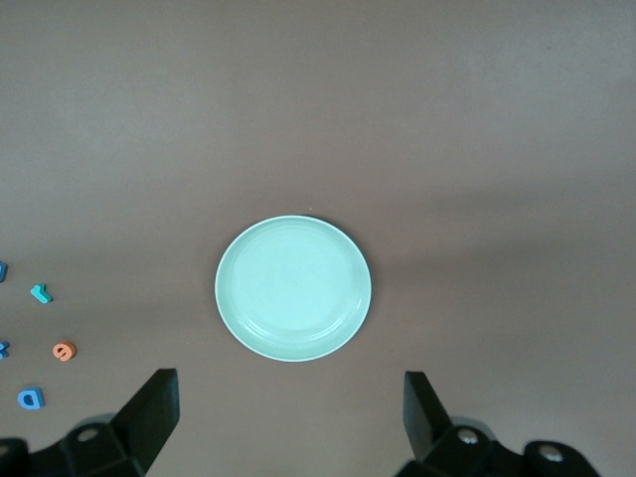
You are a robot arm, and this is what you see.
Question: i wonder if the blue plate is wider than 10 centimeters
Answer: Yes.

